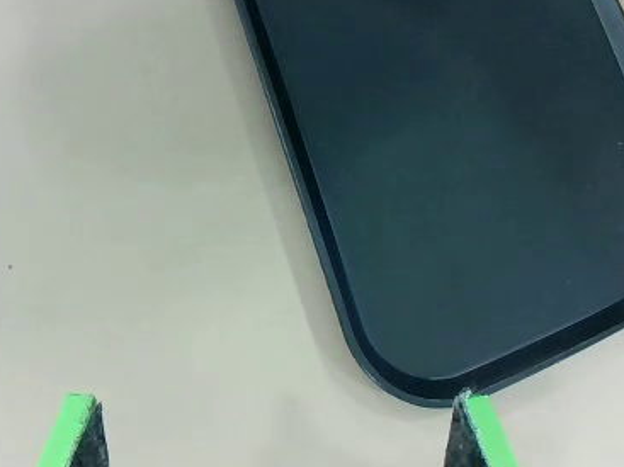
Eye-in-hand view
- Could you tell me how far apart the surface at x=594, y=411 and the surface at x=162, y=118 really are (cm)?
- It's about 31.3 centimetres.
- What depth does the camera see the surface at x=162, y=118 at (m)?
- Roughly 0.314 metres.
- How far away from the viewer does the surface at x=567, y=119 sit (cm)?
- Looks like 36.7 centimetres.
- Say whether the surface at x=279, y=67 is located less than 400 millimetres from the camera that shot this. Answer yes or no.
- yes
